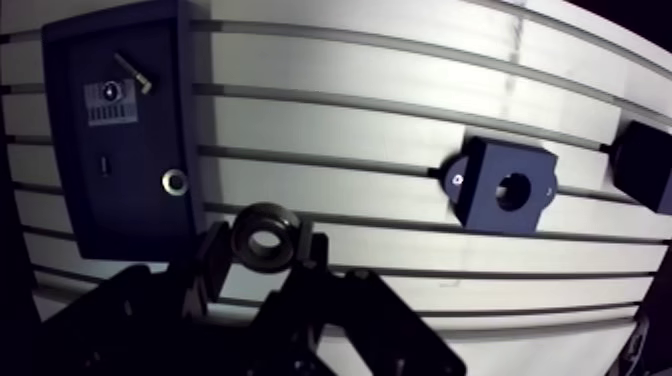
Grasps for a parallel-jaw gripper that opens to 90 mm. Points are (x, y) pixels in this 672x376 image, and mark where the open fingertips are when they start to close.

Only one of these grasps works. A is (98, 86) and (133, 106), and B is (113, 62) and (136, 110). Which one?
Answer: A

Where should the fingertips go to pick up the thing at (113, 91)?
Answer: [[100, 88], [133, 95]]

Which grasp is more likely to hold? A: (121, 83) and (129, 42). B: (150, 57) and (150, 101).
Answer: B

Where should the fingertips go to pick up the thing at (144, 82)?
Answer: [[131, 86], [149, 61]]

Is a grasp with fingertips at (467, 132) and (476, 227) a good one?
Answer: Yes

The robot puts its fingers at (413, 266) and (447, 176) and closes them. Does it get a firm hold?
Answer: No

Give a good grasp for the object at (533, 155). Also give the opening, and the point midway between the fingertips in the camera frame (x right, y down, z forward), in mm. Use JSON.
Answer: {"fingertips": [[456, 224], [489, 128]], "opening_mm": 89, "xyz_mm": [120, -17, 309]}

